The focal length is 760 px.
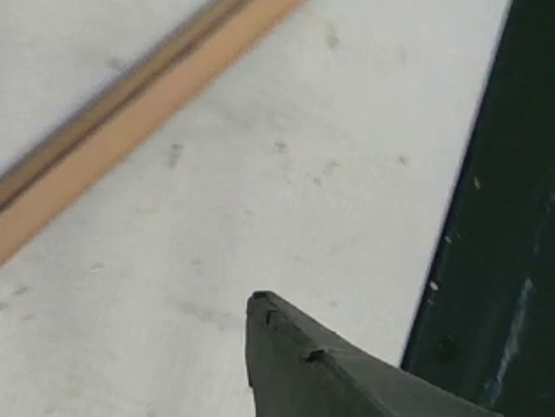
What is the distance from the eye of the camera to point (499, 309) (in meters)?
0.435

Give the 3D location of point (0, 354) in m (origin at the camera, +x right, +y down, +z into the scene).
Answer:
(-0.105, 0.056, 0.275)

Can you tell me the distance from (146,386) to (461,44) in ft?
0.756

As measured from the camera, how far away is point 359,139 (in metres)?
0.373

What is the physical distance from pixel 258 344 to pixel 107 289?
17.3cm

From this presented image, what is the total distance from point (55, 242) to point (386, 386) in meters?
0.210

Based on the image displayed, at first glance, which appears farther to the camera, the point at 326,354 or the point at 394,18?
the point at 394,18

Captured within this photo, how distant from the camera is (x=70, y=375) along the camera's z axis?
0.962 ft

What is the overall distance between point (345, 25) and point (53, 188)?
162 mm

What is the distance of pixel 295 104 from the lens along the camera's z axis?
34.9 cm

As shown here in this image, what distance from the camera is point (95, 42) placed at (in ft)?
0.950

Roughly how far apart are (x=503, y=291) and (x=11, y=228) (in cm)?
27.3

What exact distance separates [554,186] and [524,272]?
0.162 feet

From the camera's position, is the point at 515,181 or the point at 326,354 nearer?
the point at 326,354

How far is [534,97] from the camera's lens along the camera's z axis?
0.437 metres

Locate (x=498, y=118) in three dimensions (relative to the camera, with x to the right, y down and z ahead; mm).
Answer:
(108, -46, 422)

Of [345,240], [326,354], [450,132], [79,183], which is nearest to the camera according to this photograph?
[326,354]

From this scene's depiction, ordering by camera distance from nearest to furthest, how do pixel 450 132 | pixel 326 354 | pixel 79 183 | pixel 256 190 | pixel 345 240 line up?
pixel 326 354 < pixel 79 183 < pixel 256 190 < pixel 345 240 < pixel 450 132

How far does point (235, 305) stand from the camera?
0.338m

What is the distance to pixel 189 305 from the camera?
0.324 m

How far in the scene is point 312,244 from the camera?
0.361 metres

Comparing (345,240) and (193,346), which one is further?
(345,240)

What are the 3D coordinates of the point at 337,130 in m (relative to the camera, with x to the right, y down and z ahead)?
(0.025, -0.036, 0.365)
